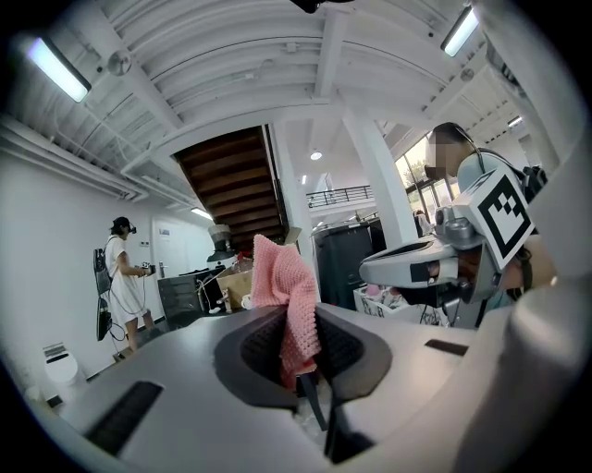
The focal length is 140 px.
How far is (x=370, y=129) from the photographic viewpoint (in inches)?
46.35

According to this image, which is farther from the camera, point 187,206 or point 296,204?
point 187,206

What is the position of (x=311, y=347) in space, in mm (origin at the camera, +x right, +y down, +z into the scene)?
(9, 74, 78)

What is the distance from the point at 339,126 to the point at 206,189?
10.120 feet

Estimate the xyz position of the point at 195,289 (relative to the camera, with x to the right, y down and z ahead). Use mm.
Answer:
(-919, 483, 1060)

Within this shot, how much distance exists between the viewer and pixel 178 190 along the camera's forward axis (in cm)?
217.7

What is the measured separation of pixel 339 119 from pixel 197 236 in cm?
432.6

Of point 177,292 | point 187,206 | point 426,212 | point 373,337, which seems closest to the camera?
point 373,337

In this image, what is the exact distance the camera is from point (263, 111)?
1.168 metres

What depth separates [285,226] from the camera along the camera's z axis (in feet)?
9.791

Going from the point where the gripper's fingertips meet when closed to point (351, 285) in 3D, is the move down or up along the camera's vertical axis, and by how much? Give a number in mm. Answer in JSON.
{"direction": "down", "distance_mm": 407}

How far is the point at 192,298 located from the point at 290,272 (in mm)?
1453

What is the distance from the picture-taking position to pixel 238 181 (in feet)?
6.578

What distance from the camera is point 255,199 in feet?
8.026

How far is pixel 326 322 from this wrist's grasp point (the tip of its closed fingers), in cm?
3.8

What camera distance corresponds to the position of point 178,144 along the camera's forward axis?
119.9cm

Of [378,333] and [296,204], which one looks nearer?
[378,333]

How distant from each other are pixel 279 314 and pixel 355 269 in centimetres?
134.1

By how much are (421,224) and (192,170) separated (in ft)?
11.681

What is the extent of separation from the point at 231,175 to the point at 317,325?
2.401 m

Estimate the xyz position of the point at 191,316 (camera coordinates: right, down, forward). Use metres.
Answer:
(-0.836, 0.638, 0.867)

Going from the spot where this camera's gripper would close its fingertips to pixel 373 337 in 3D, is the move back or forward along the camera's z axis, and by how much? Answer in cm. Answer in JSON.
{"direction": "back", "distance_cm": 6.0}

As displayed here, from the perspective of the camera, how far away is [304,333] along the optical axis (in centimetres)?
7.8

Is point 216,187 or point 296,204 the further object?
point 216,187

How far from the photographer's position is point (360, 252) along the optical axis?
130.5 cm

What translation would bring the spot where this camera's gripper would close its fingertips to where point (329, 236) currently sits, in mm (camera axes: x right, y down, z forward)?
(299, -58, 1181)

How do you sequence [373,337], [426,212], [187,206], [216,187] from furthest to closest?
[426,212] > [187,206] > [216,187] > [373,337]
